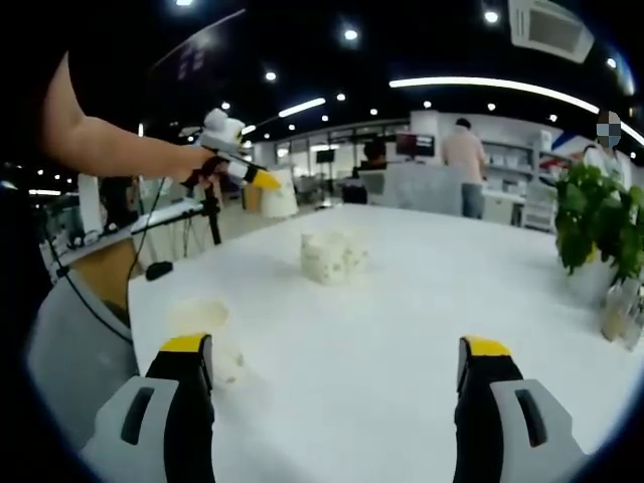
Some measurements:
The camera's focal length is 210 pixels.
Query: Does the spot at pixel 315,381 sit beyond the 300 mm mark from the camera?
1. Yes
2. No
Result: 2
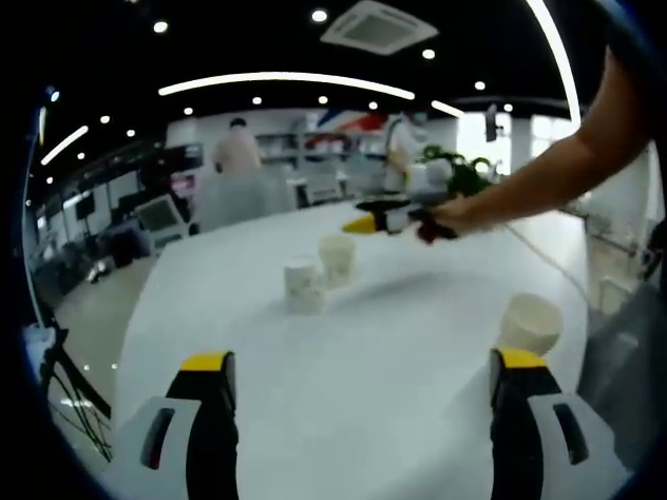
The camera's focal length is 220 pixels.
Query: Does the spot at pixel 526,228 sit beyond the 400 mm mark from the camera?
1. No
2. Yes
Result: 2
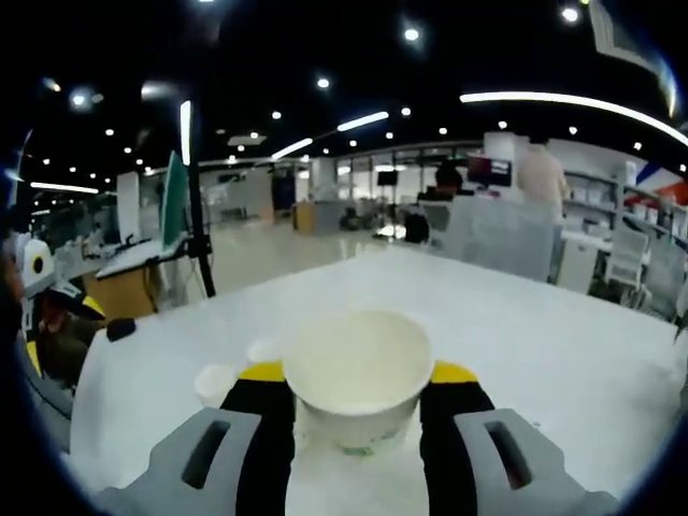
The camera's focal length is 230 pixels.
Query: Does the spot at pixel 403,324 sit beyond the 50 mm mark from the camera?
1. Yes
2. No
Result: 1
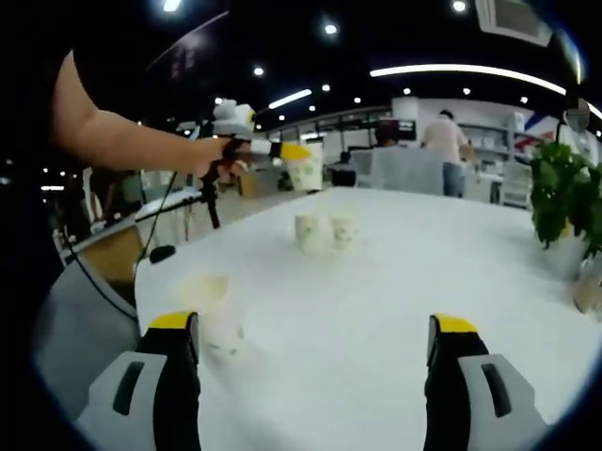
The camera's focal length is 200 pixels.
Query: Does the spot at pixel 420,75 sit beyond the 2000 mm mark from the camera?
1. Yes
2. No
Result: 1
